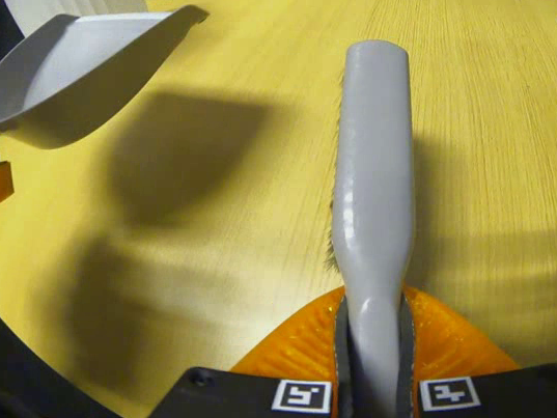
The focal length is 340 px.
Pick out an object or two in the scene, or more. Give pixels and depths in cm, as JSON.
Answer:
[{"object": "broom", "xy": [372, 162], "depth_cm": 11.6}, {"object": "worktop", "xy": [538, 188], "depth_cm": 18.6}]

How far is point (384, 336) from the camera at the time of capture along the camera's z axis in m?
0.101

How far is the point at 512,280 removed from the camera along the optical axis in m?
0.166

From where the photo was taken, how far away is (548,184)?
0.607 feet

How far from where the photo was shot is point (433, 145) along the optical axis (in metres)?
0.222

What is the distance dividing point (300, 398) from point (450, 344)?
0.167 ft

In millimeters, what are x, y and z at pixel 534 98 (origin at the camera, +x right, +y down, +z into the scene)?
(218, -109, 220)

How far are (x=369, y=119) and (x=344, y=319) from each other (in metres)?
0.083

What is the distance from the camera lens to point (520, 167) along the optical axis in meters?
0.197

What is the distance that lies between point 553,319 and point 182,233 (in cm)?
25.2

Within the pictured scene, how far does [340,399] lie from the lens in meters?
0.075

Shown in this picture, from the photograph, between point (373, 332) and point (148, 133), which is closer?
point (373, 332)

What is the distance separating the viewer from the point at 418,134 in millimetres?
229

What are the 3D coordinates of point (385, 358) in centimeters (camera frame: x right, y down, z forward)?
(3.2, 5.7, 9.9)

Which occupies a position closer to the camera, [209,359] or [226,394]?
[226,394]

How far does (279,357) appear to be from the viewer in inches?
3.69

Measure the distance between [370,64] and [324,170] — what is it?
0.360 ft

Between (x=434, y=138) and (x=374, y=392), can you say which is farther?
(x=434, y=138)
